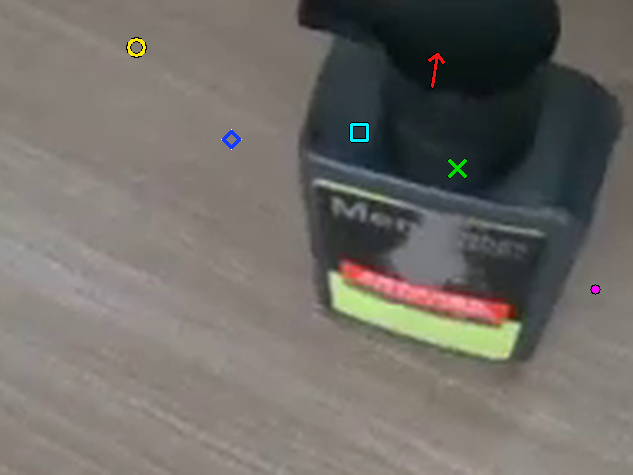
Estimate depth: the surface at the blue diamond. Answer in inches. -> 14.2 inches.
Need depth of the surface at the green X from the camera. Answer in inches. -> 9.2 inches.
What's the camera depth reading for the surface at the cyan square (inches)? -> 9.8 inches.
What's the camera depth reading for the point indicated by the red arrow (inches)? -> 8.0 inches.
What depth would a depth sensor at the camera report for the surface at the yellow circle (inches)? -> 14.8 inches.
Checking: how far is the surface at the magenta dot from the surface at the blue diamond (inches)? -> 4.9 inches.
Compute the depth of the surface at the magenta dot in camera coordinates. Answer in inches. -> 13.1 inches.
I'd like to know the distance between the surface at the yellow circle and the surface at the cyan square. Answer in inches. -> 6.0 inches.
